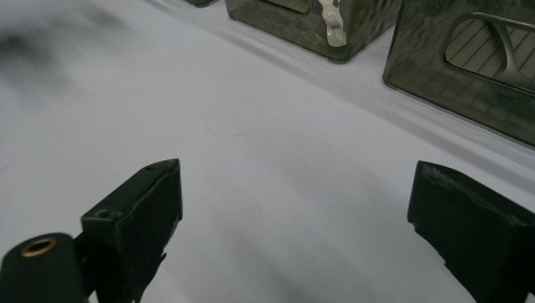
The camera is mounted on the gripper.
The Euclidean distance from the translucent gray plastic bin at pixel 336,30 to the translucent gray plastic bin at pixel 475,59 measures 11.0 cm.
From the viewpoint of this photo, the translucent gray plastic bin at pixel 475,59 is 20.9 cm away.
